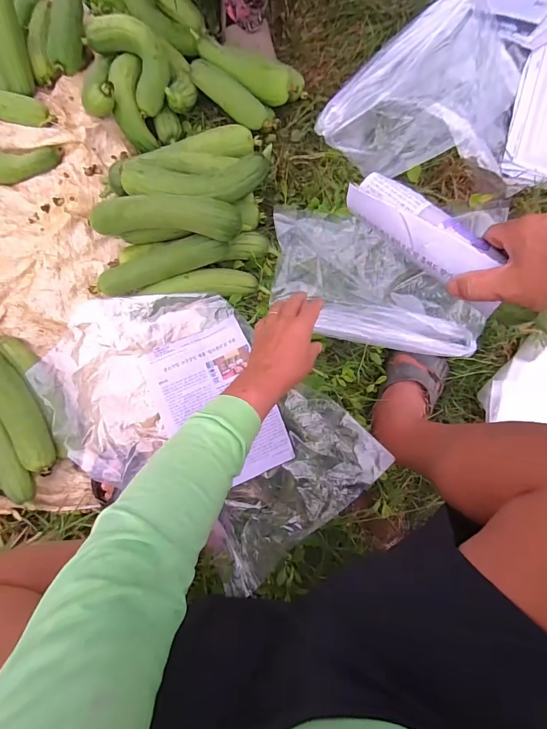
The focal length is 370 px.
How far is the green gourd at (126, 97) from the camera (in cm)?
69.2
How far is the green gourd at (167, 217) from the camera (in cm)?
59.0
